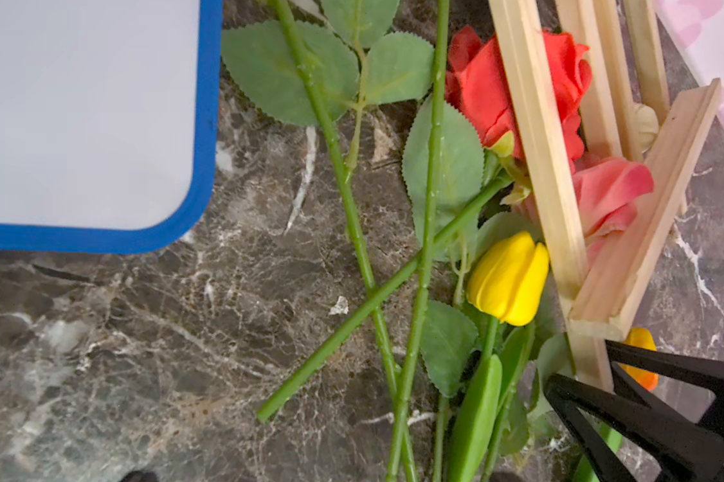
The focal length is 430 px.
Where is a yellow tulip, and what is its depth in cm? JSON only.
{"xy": [512, 268], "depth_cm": 21.5}
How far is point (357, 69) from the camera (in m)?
0.179
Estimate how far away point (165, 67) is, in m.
0.110
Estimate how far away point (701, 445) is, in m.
0.186
